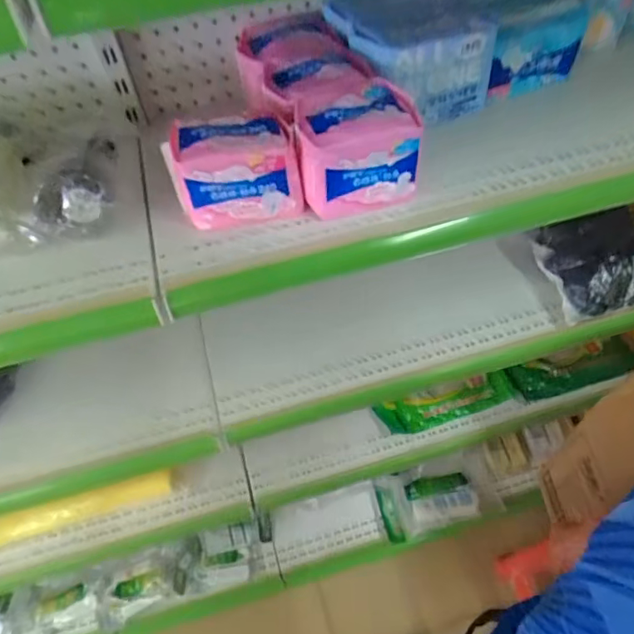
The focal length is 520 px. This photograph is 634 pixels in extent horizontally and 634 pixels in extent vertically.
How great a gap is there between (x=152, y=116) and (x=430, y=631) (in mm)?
1490

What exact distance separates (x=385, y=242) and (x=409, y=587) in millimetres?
1309

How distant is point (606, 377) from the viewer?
3.561ft

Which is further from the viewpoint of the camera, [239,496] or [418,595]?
[418,595]

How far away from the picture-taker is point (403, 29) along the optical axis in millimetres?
576

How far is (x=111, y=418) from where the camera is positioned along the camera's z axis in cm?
77.8

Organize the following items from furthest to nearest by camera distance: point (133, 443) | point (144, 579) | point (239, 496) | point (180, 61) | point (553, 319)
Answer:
1. point (144, 579)
2. point (239, 496)
3. point (553, 319)
4. point (133, 443)
5. point (180, 61)

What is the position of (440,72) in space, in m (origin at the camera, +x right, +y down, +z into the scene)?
(0.142, -0.282, 0.600)

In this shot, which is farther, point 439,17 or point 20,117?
point 20,117

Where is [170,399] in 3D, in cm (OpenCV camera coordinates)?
(-22.1, 12.6, 78.9)

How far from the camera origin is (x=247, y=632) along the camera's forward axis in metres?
1.415

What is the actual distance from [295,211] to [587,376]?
0.831 m

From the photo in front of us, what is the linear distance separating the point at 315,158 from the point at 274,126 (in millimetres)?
59

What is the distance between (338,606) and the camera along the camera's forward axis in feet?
4.851

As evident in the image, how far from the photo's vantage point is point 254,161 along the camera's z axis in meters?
0.507

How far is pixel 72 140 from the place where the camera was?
68.5 centimetres

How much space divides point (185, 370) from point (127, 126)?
35.4cm

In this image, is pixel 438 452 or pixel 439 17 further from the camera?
pixel 438 452

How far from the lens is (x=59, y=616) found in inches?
48.32

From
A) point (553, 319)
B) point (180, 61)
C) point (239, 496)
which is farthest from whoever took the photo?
point (239, 496)

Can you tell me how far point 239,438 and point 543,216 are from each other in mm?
510

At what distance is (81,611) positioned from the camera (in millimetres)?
1229

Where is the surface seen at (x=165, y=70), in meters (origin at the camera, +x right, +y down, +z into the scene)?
(-0.198, -0.324, 0.683)
